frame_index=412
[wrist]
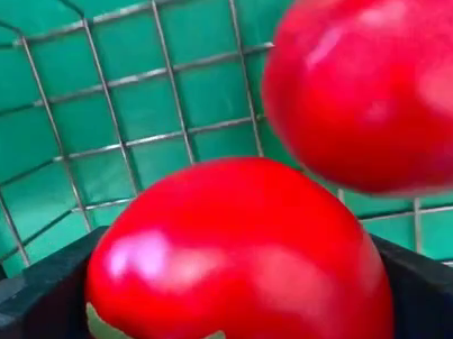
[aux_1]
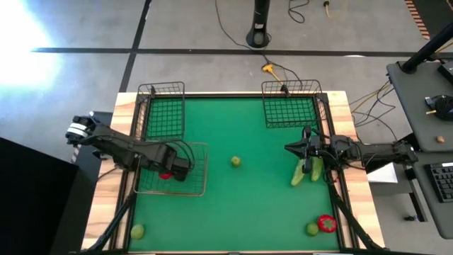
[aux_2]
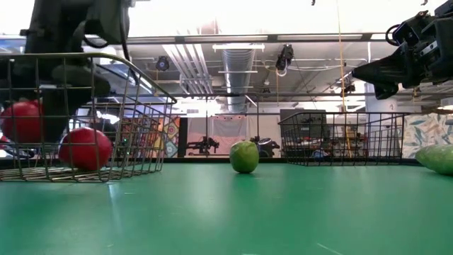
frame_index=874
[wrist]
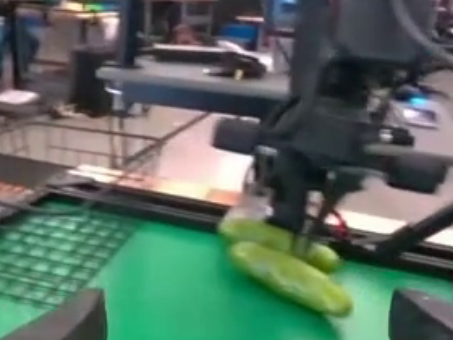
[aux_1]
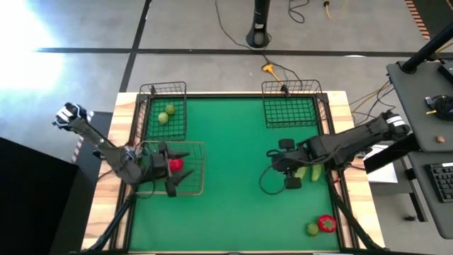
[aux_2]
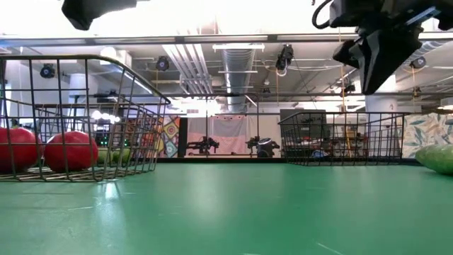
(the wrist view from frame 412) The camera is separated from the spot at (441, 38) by 8.1 centimeters.
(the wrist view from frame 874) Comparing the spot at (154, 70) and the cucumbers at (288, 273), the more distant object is the spot at (154, 70).
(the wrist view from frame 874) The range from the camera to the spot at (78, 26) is 513.3 centimeters.
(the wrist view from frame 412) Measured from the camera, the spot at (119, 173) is 15.9 centimeters away.
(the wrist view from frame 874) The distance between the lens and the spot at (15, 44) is 473.8 centimeters.
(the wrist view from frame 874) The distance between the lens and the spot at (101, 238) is 69.0 centimeters.
